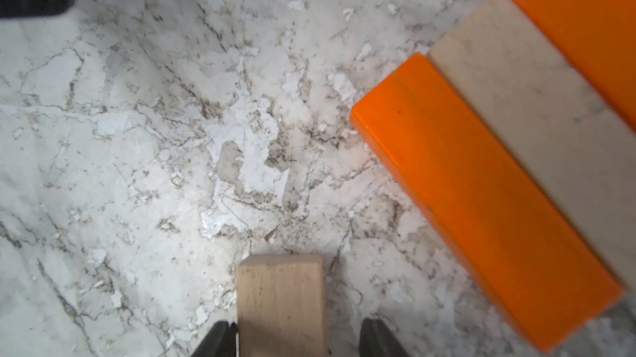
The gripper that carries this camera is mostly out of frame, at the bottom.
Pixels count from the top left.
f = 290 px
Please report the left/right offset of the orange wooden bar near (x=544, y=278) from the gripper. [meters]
0.072 to the right

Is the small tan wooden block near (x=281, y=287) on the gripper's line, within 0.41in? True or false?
false

